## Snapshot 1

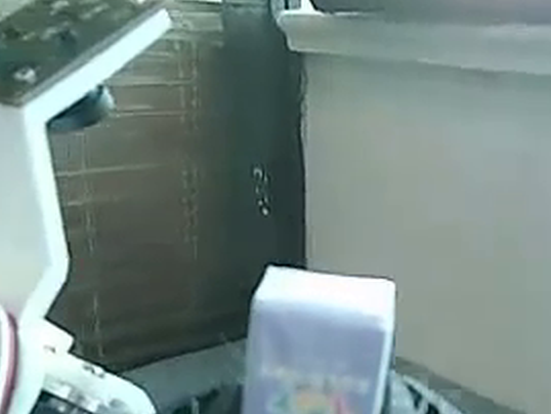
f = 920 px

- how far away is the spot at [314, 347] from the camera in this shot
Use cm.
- 10.7 cm.
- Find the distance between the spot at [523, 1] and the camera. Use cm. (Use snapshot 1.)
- 58.1 cm.
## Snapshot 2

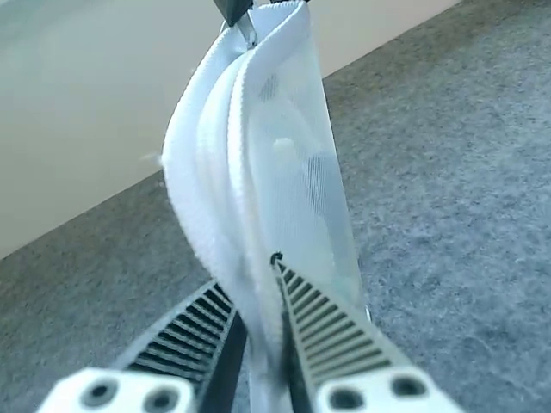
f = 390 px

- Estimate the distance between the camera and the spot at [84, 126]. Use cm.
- 71.8 cm.
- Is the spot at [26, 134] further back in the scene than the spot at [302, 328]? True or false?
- True.
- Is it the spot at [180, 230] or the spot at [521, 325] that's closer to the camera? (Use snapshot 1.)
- The spot at [521, 325].
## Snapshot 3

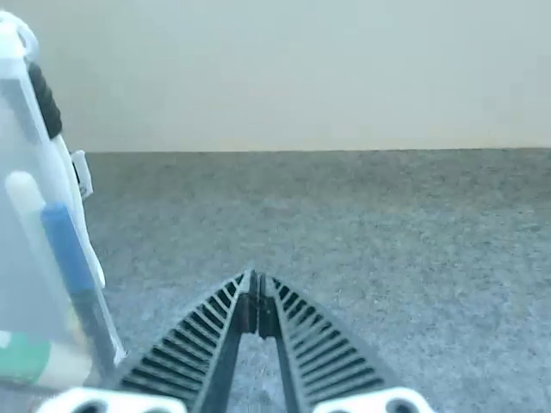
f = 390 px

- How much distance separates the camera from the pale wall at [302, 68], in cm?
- 43.1 cm.
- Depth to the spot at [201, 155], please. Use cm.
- 50.4 cm.
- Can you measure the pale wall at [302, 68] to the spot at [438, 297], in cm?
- 28.1 cm.
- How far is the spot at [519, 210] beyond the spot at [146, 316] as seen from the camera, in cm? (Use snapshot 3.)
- 4.9 cm.
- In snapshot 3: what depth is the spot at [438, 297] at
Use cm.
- 27.5 cm.
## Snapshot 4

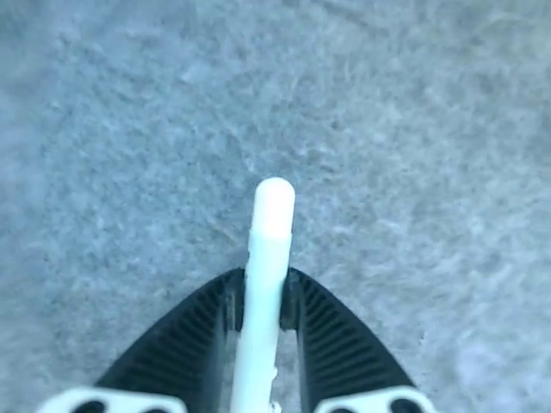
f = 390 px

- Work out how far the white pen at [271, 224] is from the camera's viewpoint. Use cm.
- 11.8 cm.
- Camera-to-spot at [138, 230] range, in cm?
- 13.9 cm.
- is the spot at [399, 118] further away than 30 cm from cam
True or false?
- False.
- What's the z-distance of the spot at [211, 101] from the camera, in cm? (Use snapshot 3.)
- 47.2 cm.
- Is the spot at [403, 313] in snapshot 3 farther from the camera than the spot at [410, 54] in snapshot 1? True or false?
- False.
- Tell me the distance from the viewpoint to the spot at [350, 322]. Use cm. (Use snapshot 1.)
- 10.5 cm.
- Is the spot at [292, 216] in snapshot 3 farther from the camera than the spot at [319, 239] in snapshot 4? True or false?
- True.
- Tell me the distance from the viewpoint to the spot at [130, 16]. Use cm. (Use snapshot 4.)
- 12.4 cm.
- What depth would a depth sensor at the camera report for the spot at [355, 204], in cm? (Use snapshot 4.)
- 13.4 cm.
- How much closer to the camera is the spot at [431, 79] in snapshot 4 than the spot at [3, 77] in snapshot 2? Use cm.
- 50.6 cm.
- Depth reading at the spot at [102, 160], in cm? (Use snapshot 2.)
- 77.1 cm.
